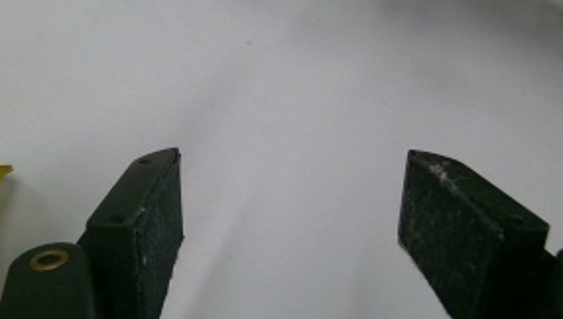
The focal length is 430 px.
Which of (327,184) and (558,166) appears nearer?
(327,184)

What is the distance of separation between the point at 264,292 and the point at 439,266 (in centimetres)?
10.1

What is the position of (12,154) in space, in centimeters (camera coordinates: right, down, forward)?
(-11.3, -0.2, 17.2)

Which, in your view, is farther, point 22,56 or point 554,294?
point 22,56

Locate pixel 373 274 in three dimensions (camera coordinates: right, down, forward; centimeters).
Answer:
(4.1, 5.2, 19.5)

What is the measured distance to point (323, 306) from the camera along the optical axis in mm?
181

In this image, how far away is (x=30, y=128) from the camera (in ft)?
0.588

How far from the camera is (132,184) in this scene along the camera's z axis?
0.281ft

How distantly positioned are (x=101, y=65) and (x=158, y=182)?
0.471 feet

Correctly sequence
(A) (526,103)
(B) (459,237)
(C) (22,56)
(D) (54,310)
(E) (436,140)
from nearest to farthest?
(D) (54,310) → (B) (459,237) → (C) (22,56) → (E) (436,140) → (A) (526,103)

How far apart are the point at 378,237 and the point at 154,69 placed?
0.453 feet

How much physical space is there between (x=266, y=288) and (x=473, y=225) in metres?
0.114

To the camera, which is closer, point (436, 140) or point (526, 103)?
point (436, 140)

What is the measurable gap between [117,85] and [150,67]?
0.020m

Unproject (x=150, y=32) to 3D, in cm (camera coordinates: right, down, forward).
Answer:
(-7.0, -6.7, 22.5)

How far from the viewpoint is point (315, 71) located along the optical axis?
24.6 centimetres

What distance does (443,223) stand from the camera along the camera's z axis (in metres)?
0.089

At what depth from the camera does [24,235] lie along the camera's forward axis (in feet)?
0.516

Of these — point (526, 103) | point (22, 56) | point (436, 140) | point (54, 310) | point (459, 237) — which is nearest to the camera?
point (54, 310)

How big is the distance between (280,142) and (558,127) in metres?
0.188

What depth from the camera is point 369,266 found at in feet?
0.646

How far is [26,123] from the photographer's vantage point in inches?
7.08

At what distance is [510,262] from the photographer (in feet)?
0.243
